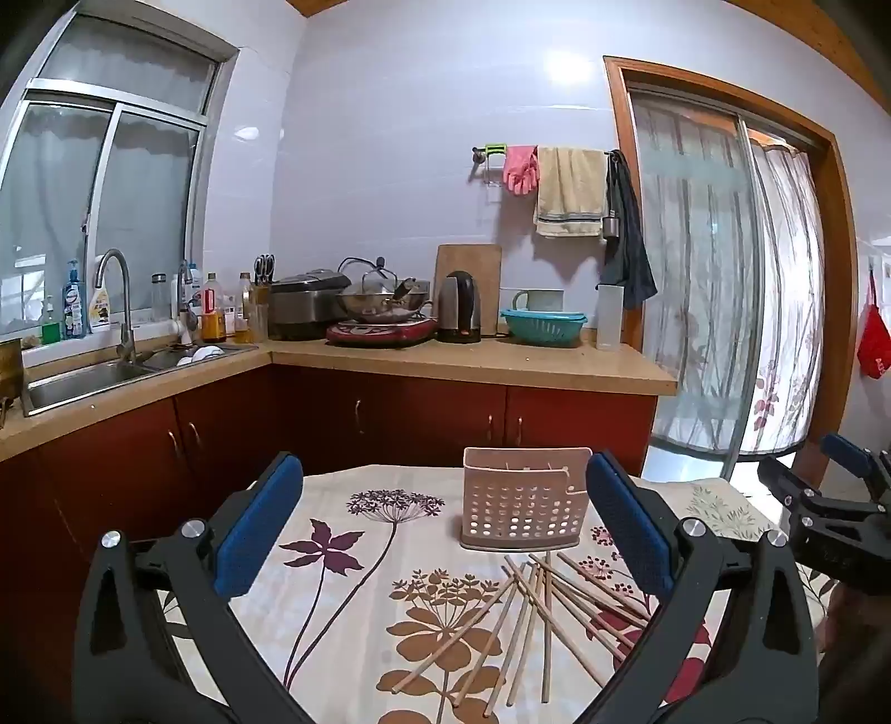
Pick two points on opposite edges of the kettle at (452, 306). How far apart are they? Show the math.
True span ~ 13.9 cm
Edges: (437, 306), (479, 306)
Span in pixels = 479 - 437 = 42 px
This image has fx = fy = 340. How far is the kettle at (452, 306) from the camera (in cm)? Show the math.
Depth = focal length * true span / span in pixels = 340 * 13.9 / 42 = 112.5 cm
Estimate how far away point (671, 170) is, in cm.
117.4
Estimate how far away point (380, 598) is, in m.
0.35
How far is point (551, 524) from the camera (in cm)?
43.3
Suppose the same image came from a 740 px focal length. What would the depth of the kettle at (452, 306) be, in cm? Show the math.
Depth = focal length * true span / span in pixels = 740 * 13.9 / 42 = 244.9 cm
